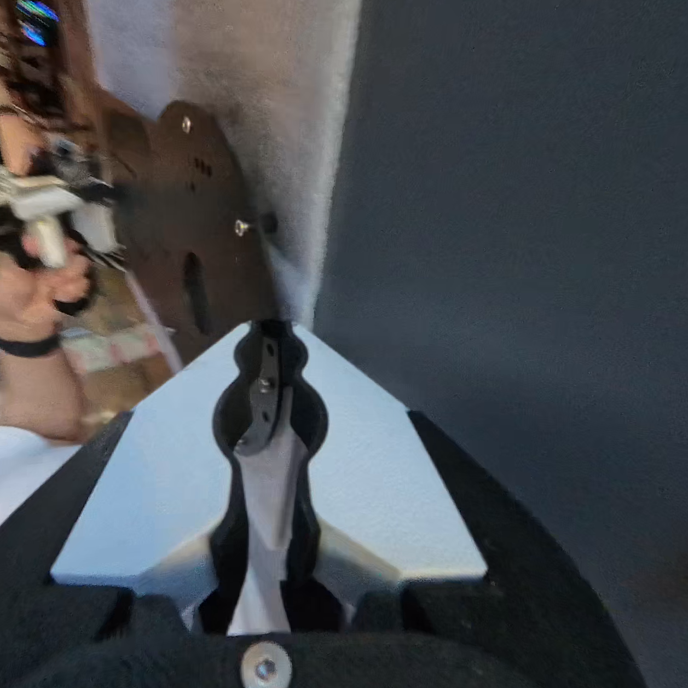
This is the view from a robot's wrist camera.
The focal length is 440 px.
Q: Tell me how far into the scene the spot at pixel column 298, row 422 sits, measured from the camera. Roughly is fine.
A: About 4 inches
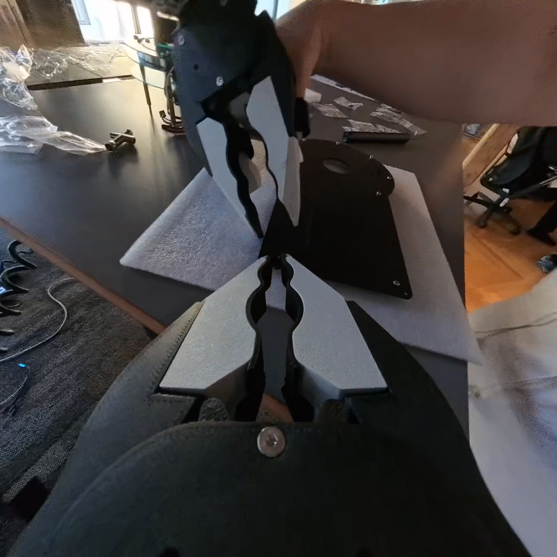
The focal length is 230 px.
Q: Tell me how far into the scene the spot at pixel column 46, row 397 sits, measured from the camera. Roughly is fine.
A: About 37 inches
